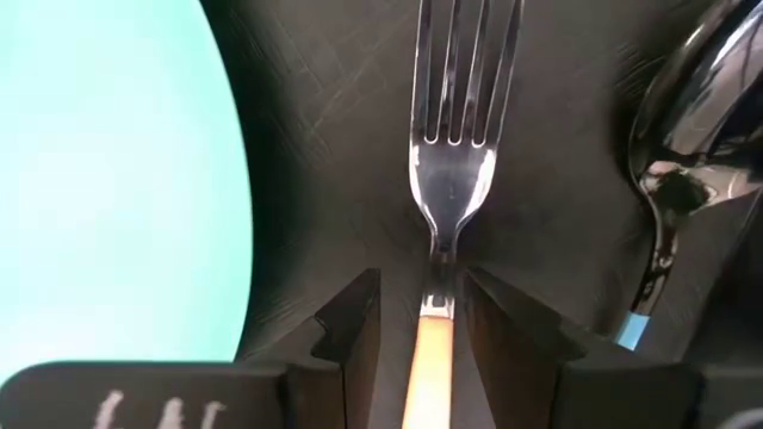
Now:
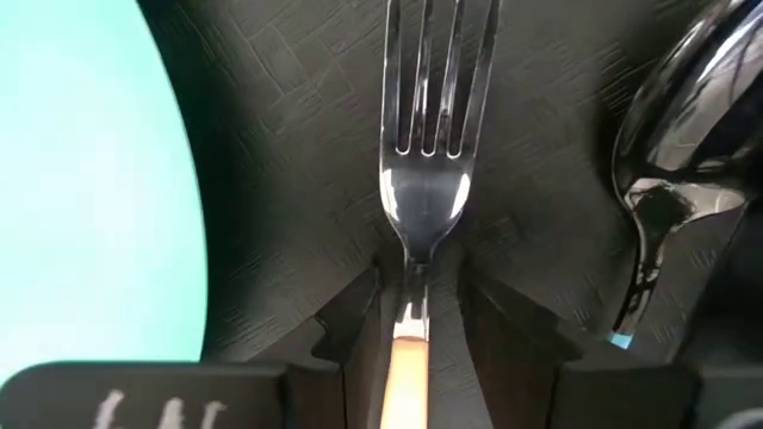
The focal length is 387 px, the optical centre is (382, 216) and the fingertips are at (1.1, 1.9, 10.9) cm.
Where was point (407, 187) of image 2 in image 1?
[434, 174]
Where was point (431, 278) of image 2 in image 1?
[455, 261]
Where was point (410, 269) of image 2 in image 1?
[436, 254]
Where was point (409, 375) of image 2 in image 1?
[434, 357]
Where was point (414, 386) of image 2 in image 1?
[439, 369]
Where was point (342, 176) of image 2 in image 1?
[375, 166]
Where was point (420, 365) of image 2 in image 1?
[445, 346]
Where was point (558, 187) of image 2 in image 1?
[577, 175]
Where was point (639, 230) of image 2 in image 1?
[655, 215]
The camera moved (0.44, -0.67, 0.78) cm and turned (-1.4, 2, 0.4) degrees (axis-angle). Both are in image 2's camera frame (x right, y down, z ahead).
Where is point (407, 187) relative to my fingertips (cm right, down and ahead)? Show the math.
Match in image 1: (434, 174)
Lens distortion: small
Without the rotation = (434, 174) rotated by (1.4, -2, -0.4) degrees = (420, 164)
Parallax in y = 164 - 187 = -23 px
Pixels from centre = 164 - 216 = -52 px
Depth = (focal length · move down - pixels from centre · move ahead) / parallax = (387 · (-0.67) - (-52) · 0.78) / (-23) = (-259.29 - (-40.56)) / (-23) = -218.73 / (-23) = 9.5 cm
Right of the camera = (x - centre x) · depth / focal length = (407 - 382) · 9.5 / 387 = 0.6 cm
Down from the camera = (y - centre y) · depth / focal length = (187 - 216) · 9.5 / 387 = -0.7 cm
From the fingertips = (right, down, depth) - fingertips = (0.6, -0.7, 9.5) - (1.1, 1.9, 10.9) = (-0.5, -2.6, -1.4) cm
Would closing now pinch that exact spot? no
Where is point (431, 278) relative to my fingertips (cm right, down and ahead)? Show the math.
Match in image 1: (455, 261)
Lens distortion: small
Without the rotation = (455, 261) rotated by (1.4, -2, -0.4) degrees = (441, 251)
Parallax in y = 251 - 278 = -27 px
Pixels from centre = 251 - 216 = 35 px
Depth = (focal length · move down - pixels from centre · move ahead) / parallax = (387 · (-0.67) - 35 · 0.78) / (-27) = (-259.29 - 27.3) / (-27) = -286.59 / (-27) = 10.6 cm
Right of the camera = (x - centre x) · depth / focal length = (431 - 382) · 10.6 / 387 = 1.3 cm
Down from the camera = (y - centre y) · depth / focal length = (278 - 216) · 10.6 / 387 = 1.7 cm
From the fingertips = (right, down, depth) - fingertips = (1.3, 1.7, 10.6) - (1.1, 1.9, 10.9) = (0.2, -0.2, -0.3) cm
Would closing now pinch that exact spot? yes
